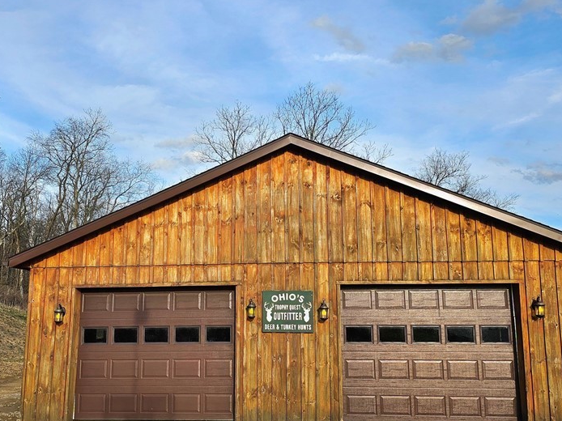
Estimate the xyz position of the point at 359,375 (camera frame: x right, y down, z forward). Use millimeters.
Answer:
(1386, 2941, 9432)

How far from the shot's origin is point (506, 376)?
368 inches

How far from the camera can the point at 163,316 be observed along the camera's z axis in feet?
32.5

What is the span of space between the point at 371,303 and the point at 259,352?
2.22 meters

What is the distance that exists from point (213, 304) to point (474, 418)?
5.01m

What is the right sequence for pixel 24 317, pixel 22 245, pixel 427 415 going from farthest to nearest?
pixel 22 245, pixel 24 317, pixel 427 415

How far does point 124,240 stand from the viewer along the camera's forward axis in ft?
33.4

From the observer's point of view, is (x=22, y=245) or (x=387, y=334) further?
(x=22, y=245)

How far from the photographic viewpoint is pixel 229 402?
9.49m

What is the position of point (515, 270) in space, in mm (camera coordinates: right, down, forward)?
(4099, 1057, 9550)

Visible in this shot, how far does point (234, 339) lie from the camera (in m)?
9.67

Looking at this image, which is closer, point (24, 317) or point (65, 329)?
point (65, 329)

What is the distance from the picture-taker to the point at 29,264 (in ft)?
33.2

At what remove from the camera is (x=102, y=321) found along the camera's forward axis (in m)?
9.98

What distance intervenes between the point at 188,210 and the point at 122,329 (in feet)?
8.60

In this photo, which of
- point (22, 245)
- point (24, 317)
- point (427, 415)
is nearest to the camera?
point (427, 415)

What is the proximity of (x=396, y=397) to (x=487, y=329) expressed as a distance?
203 cm

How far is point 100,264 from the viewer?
10.1 metres

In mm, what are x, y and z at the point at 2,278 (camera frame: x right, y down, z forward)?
(-21004, 5152, 38715)

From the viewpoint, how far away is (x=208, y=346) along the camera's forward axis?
31.9 ft

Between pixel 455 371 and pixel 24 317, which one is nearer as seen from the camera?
pixel 455 371

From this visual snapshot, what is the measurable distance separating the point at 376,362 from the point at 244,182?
4.14 m

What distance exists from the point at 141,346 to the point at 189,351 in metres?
0.94
